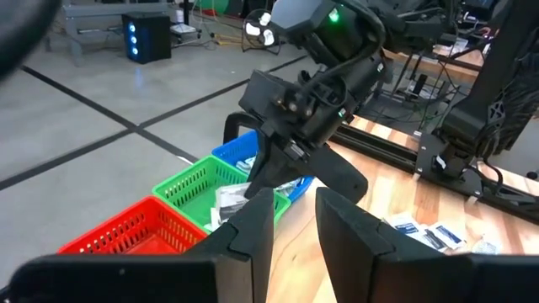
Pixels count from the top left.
Input: Camera view: the red bin at pixel 126,231 left or right of the gripper?
1. right
2. left
Output: 2
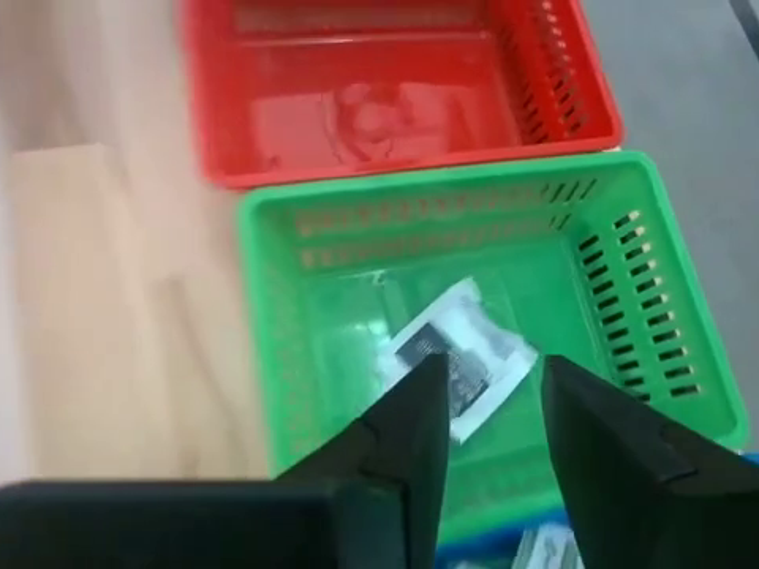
Input: Camera view: the green bin at pixel 636,285 left or right of the gripper?
1. left
2. right
Output: 2
